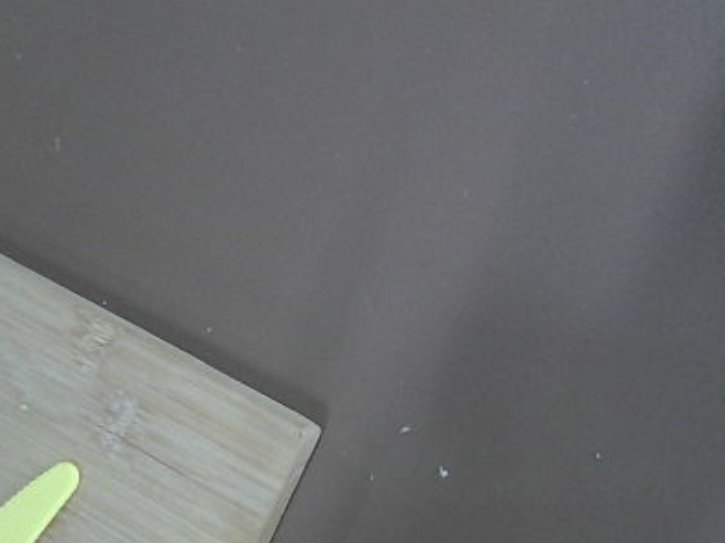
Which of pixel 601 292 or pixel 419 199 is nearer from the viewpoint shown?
pixel 601 292

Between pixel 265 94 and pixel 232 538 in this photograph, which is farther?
pixel 265 94

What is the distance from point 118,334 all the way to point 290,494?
8.3 cm

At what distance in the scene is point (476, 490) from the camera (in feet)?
0.916

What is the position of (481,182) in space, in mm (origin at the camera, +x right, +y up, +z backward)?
(41, 31, -293)

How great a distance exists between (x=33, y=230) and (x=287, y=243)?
10.4 centimetres

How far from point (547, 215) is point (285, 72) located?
11.1 cm

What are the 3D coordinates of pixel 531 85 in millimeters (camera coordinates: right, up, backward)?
(58, 64, -292)

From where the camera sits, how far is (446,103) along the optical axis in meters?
0.300

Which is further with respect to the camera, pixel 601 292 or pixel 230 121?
pixel 230 121

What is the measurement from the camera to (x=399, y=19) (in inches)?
12.18

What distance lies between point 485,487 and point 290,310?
0.304 feet

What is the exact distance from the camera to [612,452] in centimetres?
26.8

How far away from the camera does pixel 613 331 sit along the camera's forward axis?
10.76 inches

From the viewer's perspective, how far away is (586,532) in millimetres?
267

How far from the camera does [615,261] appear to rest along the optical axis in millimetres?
276

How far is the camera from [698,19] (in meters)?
0.279

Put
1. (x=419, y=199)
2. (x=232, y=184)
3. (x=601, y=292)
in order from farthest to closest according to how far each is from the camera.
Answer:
(x=232, y=184), (x=419, y=199), (x=601, y=292)

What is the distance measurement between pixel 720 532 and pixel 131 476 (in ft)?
0.649

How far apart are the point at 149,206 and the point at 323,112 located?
0.075 m

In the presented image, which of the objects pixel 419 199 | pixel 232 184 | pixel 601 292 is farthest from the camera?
pixel 232 184

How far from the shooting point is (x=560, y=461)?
0.894 ft

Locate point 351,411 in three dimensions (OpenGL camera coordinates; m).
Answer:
(-0.004, -0.049, -0.295)
